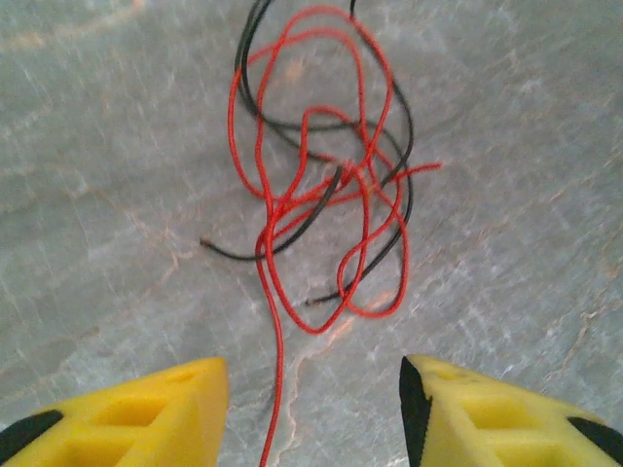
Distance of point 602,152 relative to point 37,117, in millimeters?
419

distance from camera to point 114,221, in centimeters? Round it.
22

